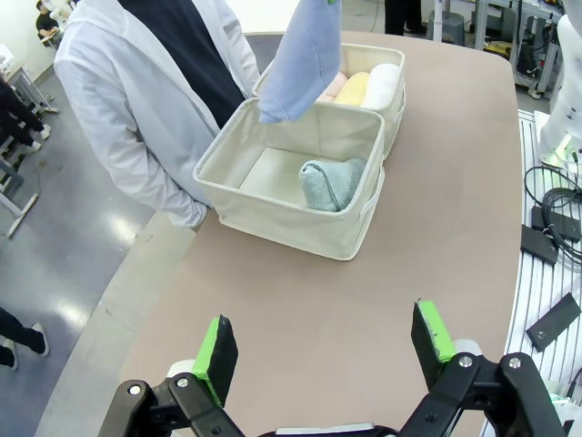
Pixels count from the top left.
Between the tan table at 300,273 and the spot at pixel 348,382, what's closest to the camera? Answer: the spot at pixel 348,382
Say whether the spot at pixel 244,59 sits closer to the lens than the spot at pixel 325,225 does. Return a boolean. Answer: false
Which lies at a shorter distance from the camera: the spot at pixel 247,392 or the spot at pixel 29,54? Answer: the spot at pixel 247,392
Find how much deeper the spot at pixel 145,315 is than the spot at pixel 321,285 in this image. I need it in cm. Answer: 97.6 cm
